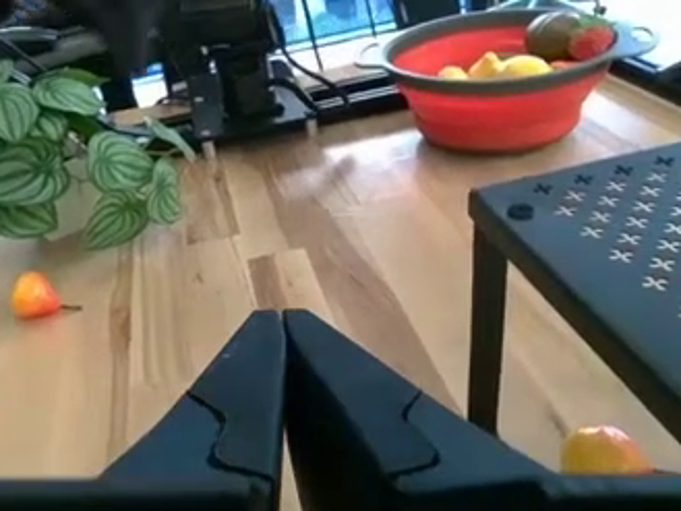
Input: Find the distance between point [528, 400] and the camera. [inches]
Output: 14.5
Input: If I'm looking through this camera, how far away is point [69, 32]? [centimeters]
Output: 93.1
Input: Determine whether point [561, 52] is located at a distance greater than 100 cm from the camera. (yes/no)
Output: no
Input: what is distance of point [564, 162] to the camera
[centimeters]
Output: 57.8
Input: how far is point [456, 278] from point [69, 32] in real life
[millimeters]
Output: 753
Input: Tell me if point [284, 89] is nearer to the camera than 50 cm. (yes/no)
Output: no
